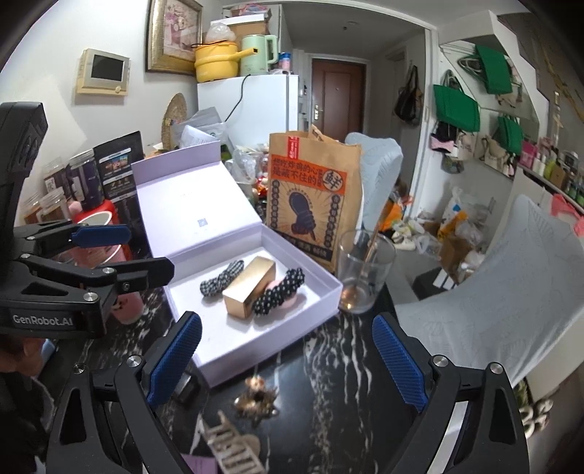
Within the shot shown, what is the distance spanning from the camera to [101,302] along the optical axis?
0.07m

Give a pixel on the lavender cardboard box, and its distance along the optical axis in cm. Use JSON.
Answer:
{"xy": [321, 277], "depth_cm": 34.1}

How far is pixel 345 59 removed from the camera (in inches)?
101.68

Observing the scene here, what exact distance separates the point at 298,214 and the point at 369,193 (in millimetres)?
292

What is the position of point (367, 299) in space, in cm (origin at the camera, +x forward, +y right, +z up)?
(30.7, 11.6, -7.4)

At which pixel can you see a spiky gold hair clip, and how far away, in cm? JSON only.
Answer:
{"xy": [256, 396], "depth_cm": 21.0}

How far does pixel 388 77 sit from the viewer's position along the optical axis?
2052 millimetres

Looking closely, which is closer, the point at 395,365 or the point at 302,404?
the point at 395,365

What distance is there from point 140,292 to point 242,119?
3.046 feet

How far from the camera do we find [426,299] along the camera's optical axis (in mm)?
674

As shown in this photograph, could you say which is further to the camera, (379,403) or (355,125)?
(355,125)

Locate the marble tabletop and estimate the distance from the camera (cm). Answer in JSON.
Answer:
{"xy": [347, 350], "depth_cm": 28.1}

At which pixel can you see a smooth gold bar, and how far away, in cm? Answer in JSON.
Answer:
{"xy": [250, 286], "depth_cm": 31.7}

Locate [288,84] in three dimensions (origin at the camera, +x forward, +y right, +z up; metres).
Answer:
(0.850, 0.004, 0.772)

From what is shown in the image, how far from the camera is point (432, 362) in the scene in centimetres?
6.5

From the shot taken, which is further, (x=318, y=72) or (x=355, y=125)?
(x=355, y=125)

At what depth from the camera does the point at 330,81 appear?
9.597ft

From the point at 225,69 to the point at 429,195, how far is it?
1.90 m

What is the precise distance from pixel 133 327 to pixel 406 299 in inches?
55.64

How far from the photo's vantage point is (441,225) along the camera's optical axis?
66.01 inches

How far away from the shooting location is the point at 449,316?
0.57m
